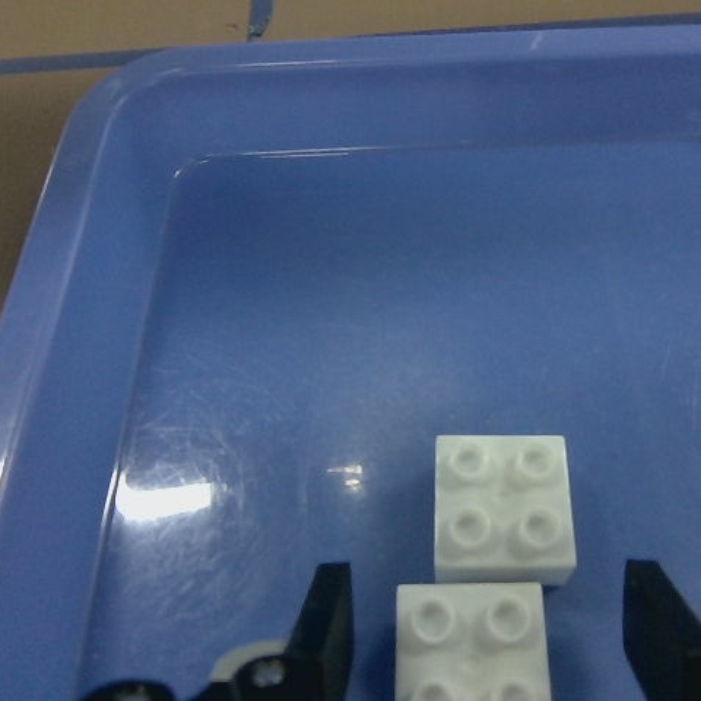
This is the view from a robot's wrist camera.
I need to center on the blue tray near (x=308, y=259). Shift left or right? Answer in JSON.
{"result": "left"}
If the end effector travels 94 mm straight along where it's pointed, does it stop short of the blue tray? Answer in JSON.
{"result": false}
